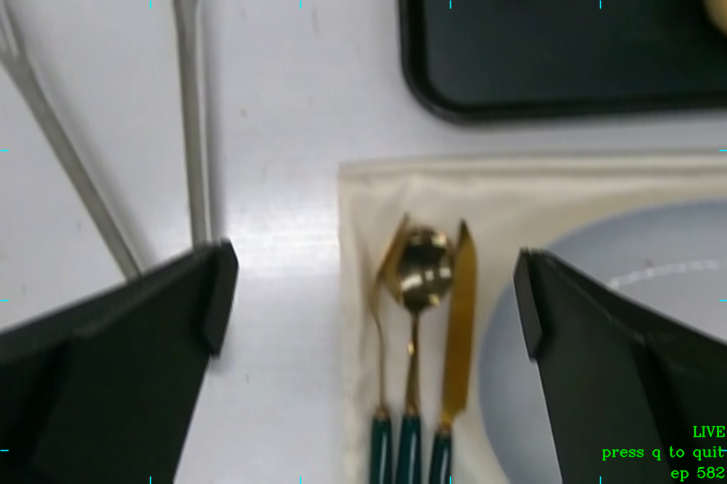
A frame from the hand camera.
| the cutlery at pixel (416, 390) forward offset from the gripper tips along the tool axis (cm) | 3 |
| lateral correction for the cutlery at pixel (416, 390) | right |
